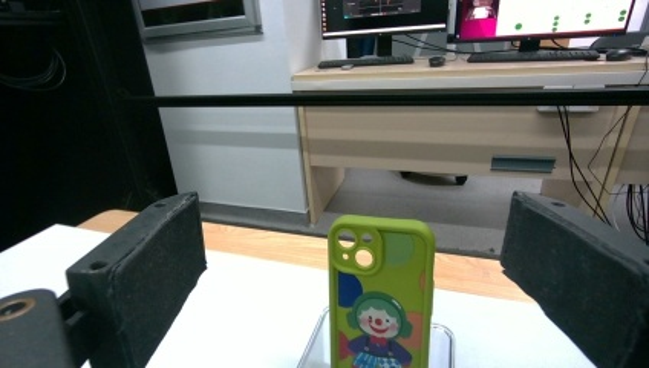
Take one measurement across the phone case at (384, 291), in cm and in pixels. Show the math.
Real span ~ 7.5 cm
Opposite edges: (329, 291), (432, 291)
Span in the image = 432 - 329 = 103 px
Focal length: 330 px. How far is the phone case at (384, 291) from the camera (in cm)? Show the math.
Distance = focal length * real span / span in the image = 330 * 7.5 / 103 = 24.0 cm
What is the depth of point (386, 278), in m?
0.239
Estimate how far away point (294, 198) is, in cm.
166.5
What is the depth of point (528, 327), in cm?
32.2
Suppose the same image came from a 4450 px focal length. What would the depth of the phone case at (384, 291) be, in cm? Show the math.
Distance = focal length * real span / span in the image = 4450 * 7.5 / 103 = 324.0 cm
